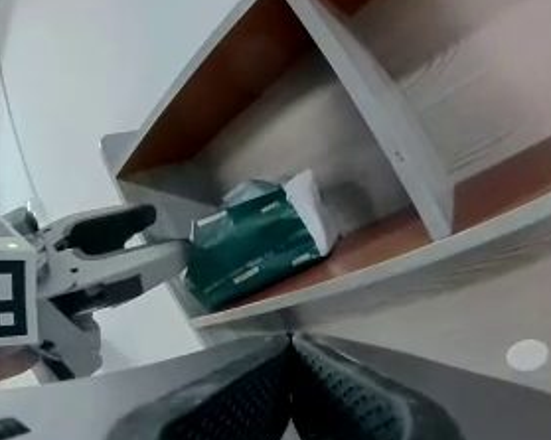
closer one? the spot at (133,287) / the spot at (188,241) The spot at (133,287).
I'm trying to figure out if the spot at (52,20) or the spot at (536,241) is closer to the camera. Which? The spot at (536,241).
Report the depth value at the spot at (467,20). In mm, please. 205 millimetres.
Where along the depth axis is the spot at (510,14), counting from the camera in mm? 181 millimetres.
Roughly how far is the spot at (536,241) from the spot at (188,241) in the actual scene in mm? 331 millimetres.
